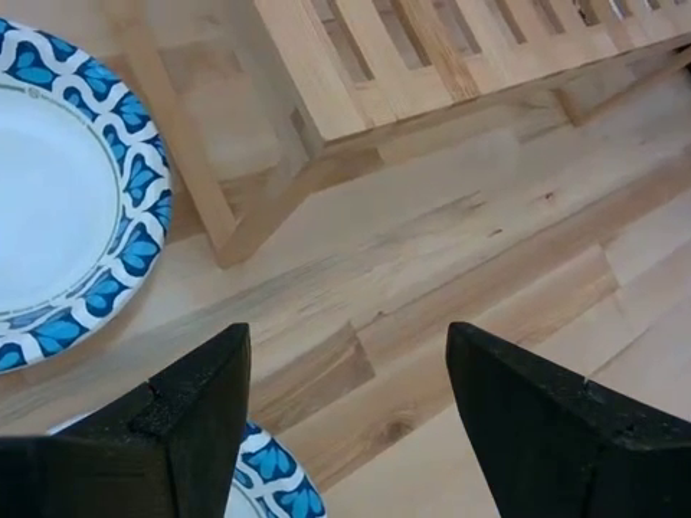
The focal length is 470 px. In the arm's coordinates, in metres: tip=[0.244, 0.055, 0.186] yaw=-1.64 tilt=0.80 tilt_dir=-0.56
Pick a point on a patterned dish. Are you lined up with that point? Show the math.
Patterned dish: at (7, 194)
Where the gripper would land if it went straight down: (186, 393)
Gap right in the image ≈ -0.107 m
Gap up in the image ≈ 0.103 m
Image right, in the arm's axes = (cos(yaw), sin(yaw)) = (cos(-1.64), sin(-1.64)) = (-0.069, -0.998)
Image up, in the arm's axes = (-sin(yaw), cos(yaw)) = (0.998, -0.069)
Move = gap right × image right + gap up × image up = -0.107 × (-0.069, -0.998) + 0.103 × (0.998, -0.069) = (0.110, 0.100) m
Goal = tip + move = (0.244, 0.055) + (0.110, 0.100) = (0.354, 0.155) m
Distance to move = √(0.110² + 0.100²) = 0.149 m
Lined up (within 0.02 m)? 0.149 ≥ 0.02, so no
